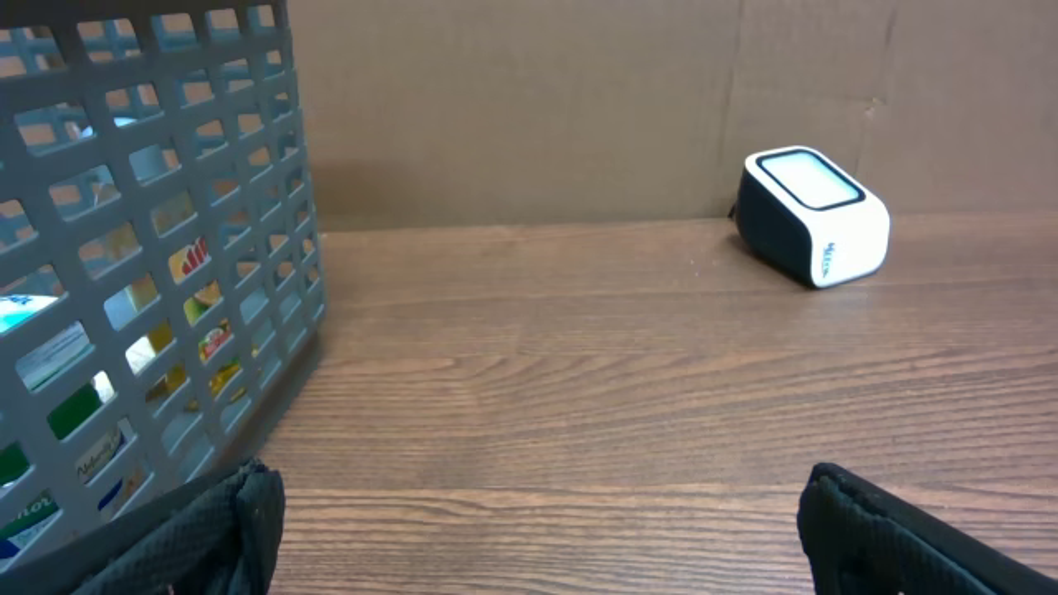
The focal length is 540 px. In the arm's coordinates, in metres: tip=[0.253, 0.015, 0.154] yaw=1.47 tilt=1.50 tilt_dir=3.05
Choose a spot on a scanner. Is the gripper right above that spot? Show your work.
Scanner: at (812, 215)
Going straight down, the gripper lands: below the picture
Error right in the picture ~ 0.231 m
Error up in the picture ~ 0.358 m
Picture right, in the arm's axes = (cos(yaw), sin(yaw)) = (cos(1.47), sin(1.47)) = (0.101, 0.995)
Picture up, in the arm's axes = (-sin(yaw), cos(yaw)) = (-0.995, 0.101)
Move = error right * picture right + error up * picture up = 0.231 * (0.101, 0.995) + 0.358 * (-0.995, 0.101) = (-0.333, 0.266) m
Goal = tip + move = (0.253, 0.015) + (-0.333, 0.266) = (-0.080, 0.281) m
Distance to move = sqrt((-0.333)**2 + 0.266**2) = 0.426 m
Lined up (within 0.02 m)? 0.426 >= 0.02, so no
